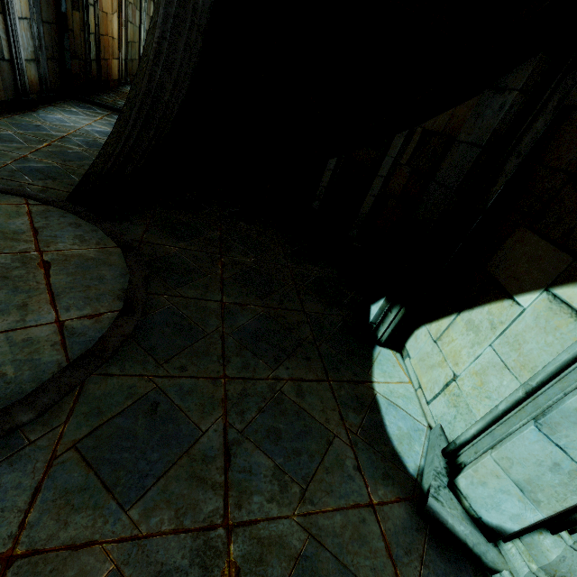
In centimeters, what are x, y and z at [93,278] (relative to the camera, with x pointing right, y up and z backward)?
(-183, 10, -271)

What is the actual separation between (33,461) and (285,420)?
147 centimetres

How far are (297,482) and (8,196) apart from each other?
4.24 metres

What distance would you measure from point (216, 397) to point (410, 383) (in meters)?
1.94

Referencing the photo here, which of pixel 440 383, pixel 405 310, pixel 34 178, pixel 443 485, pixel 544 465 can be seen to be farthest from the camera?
pixel 34 178

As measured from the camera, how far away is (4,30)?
196 inches

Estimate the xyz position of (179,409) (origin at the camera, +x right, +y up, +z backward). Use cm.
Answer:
(-75, -83, -198)

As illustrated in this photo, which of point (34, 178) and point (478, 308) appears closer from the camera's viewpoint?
point (478, 308)

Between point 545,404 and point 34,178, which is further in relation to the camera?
point 34,178

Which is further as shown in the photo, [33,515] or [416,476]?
[416,476]

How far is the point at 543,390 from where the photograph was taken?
64.5 inches

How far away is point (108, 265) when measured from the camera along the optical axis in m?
2.91

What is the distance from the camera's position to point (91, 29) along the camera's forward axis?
8.38 meters

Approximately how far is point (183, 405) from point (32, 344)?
114 centimetres

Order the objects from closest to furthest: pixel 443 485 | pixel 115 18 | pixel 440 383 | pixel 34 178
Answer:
pixel 443 485 → pixel 440 383 → pixel 34 178 → pixel 115 18

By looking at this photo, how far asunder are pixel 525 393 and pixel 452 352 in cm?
80

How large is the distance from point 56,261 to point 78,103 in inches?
287

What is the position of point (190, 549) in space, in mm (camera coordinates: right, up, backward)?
(-489, -1305, -1442)

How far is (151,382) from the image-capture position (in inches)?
81.5

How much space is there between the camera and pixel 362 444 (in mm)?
2203

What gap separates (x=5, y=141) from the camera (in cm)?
439

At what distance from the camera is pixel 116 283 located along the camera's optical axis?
2.74m

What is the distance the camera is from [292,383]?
246cm
